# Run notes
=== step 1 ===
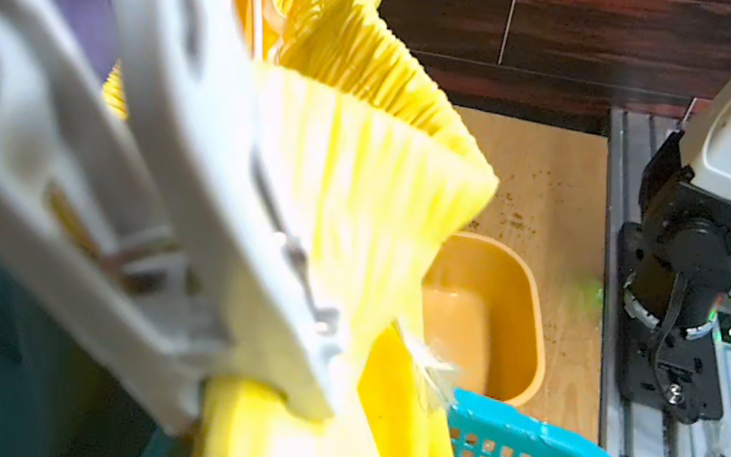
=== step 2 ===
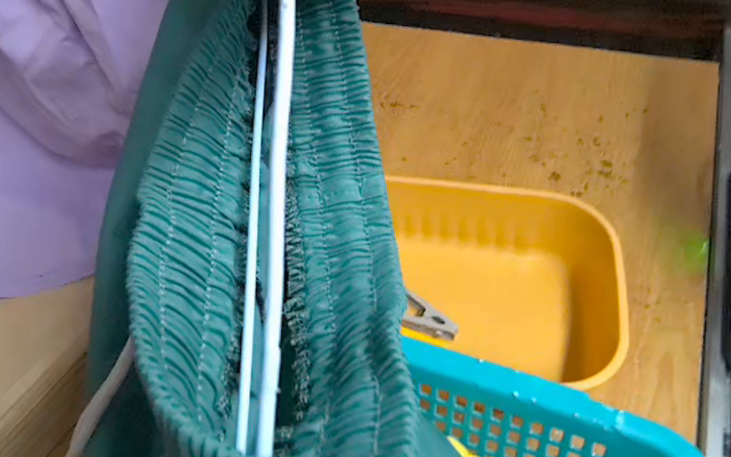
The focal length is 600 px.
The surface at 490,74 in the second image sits 71.0 cm from the camera.
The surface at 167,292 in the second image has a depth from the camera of 12.9 cm.
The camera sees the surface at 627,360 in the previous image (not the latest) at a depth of 55.3 cm.
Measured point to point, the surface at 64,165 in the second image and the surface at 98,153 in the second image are 6.7 cm apart.
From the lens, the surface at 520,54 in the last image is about 72.8 cm away.
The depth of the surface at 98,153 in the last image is 50.1 cm.
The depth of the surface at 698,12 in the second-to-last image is 71.4 cm.
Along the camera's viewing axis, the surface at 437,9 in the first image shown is 78.3 cm out.
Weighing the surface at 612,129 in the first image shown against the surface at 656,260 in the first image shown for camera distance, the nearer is the surface at 656,260 in the first image shown.
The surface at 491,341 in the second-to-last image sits 55.5 cm from the camera.
